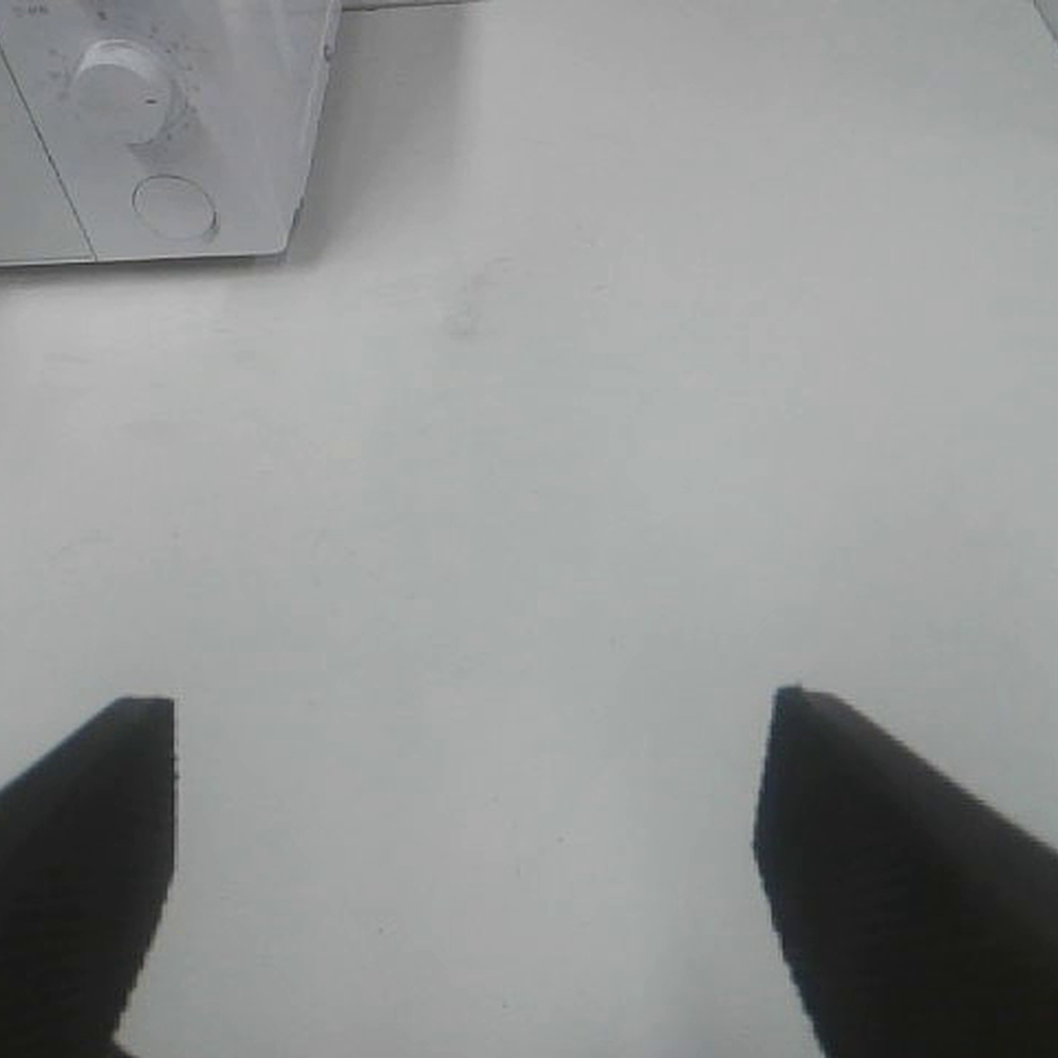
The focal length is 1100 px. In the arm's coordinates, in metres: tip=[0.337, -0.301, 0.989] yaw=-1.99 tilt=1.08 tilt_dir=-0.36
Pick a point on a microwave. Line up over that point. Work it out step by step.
Microwave: pixel (29, 133)
Going straight down, the gripper lands: below the image
Error right in the image ≈ -0.186 m
Error up in the image ≈ 0.357 m
Image right, in the arm's axes = (cos(yaw), sin(yaw)) = (cos(-1.99), sin(-1.99)) = (-0.407, -0.913)
Image up, in the arm's axes = (-sin(yaw), cos(yaw)) = (0.913, -0.407)
Move = error right × image right + error up × image up = -0.186 × (-0.407, -0.913) + 0.357 × (0.913, -0.407) = (0.402, 0.025) m
Target = tip + move = (0.337, -0.301) + (0.402, 0.025) = (0.739, -0.276) m
Length of the move = √(0.402² + 0.025²) = 0.403 m
Lined up before moving (within 0.02 m)? 0.403 ≥ 0.02, so no
